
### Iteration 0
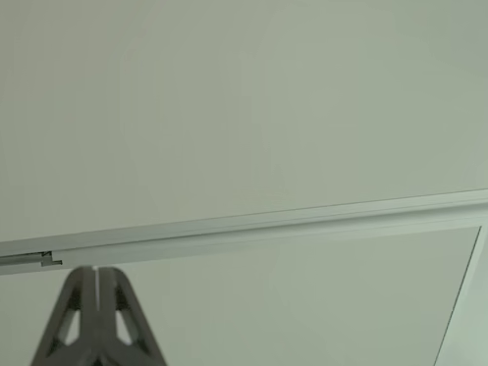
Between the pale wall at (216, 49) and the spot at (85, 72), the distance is one hundred forty-seven millimetres.
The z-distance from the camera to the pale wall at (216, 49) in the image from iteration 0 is five hundred sixty-three millimetres.
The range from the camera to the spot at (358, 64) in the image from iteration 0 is six hundred twenty-seven millimetres.

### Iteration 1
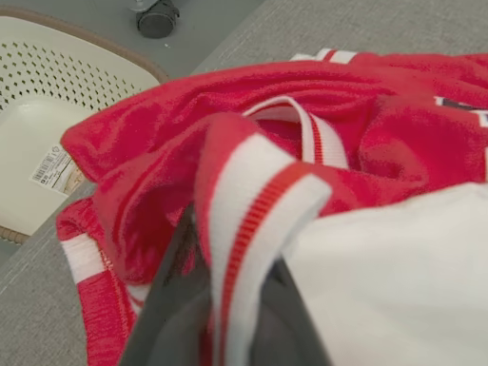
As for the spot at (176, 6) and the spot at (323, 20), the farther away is the spot at (176, 6).

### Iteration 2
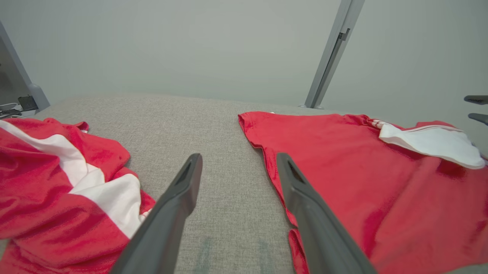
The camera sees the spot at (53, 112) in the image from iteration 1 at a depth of six hundred millimetres.
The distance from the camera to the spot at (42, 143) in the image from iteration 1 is five hundred eighty-four millimetres.
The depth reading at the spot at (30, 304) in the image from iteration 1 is two hundred millimetres.
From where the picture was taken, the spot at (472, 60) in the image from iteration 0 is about six hundred seventy millimetres away.
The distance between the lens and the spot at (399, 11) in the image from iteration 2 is five hundred thirty-three millimetres.
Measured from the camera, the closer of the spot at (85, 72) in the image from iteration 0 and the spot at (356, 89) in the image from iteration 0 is the spot at (85, 72) in the image from iteration 0.
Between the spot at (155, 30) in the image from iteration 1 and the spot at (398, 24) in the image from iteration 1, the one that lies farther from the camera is the spot at (155, 30) in the image from iteration 1.
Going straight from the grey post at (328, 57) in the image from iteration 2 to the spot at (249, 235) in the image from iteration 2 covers six hundred twenty-five millimetres.
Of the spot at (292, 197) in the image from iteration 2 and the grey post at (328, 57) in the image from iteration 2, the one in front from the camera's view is the spot at (292, 197) in the image from iteration 2.
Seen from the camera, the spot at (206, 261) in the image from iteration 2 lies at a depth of one hundred forty-seven millimetres.
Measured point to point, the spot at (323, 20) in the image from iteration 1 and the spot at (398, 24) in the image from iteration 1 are forty-four millimetres apart.
